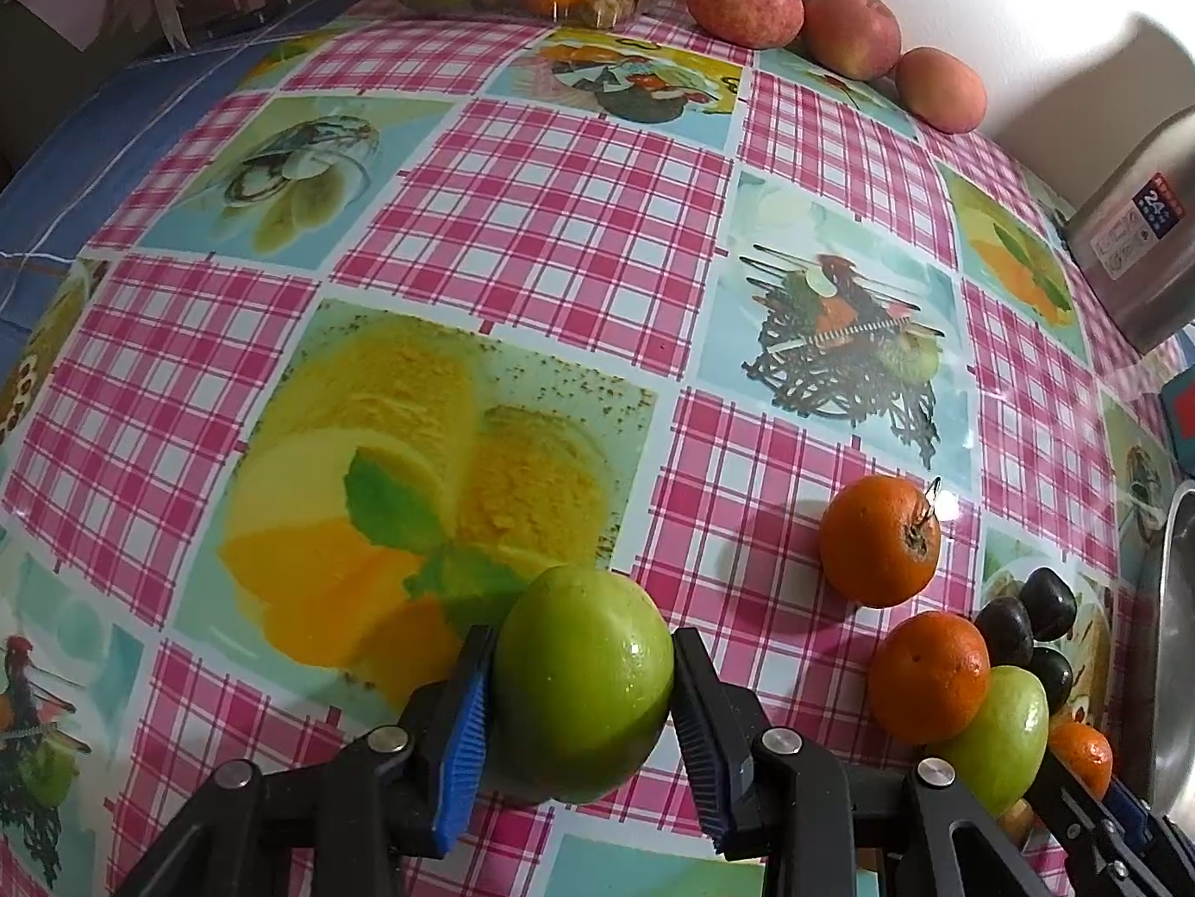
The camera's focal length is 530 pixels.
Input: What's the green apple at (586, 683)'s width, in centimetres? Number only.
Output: 3.4
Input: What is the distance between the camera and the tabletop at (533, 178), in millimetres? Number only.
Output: 172
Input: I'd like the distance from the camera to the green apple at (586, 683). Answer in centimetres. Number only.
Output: 8.9
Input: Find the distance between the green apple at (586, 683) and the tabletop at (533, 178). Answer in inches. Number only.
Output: 6.9
